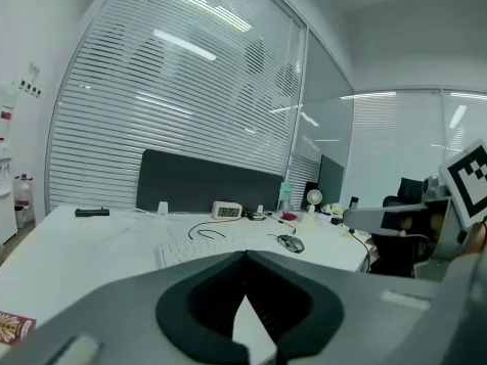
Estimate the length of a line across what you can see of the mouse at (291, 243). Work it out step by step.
True size ≈ 11.6 cm
Edges: (276, 236), (304, 250)
Apparent size = √((304 − 276)² + (250 − 236)²) = 31 px
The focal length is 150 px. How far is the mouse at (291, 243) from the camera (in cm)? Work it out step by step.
Depth = focal length × true size / apparent size = 150 × 11.6 / 31 = 56.1 cm
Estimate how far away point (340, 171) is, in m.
1.39
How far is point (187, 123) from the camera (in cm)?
63.5
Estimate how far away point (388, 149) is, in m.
1.54
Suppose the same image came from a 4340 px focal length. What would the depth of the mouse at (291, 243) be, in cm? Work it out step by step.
Depth = focal length × true size / apparent size = 4340 × 11.6 / 31 = 1624.0 cm
